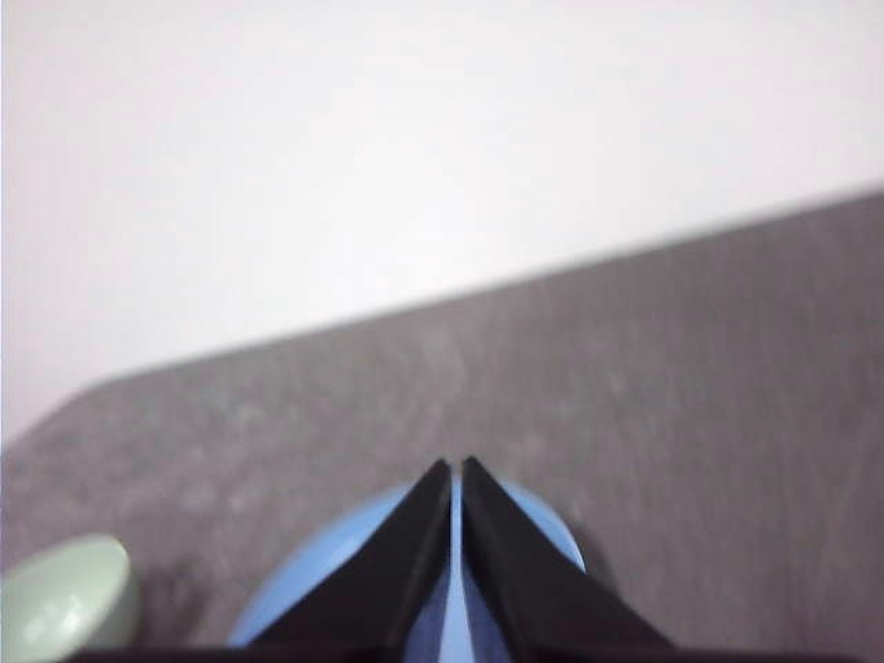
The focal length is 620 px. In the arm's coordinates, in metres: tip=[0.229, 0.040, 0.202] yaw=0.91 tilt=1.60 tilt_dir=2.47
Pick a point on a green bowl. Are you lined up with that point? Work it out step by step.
Green bowl: pixel (72, 594)
Where the gripper would land, going straight down: below the picture
Error right in the picture ≈ -0.340 m
Error up in the picture ≈ 0.245 m
Picture right, in the arm's axes = (cos(yaw), sin(yaw)) = (cos(0.91), sin(0.91)) = (0.614, 0.790)
Picture up, in the arm's axes = (-sin(yaw), cos(yaw)) = (-0.790, 0.614)
Move = error right × picture right + error up × picture up = -0.340 × (0.614, 0.790) + 0.245 × (-0.790, 0.614) = (-0.402, -0.118) m
Goal = tip + move = (0.229, 0.040) + (-0.402, -0.118) = (-0.173, -0.078) m
Length of the move = √((-0.402)² + (-0.118)²) = 0.419 m
Lined up (within 0.02 m)? 0.419 ≥ 0.02, so no
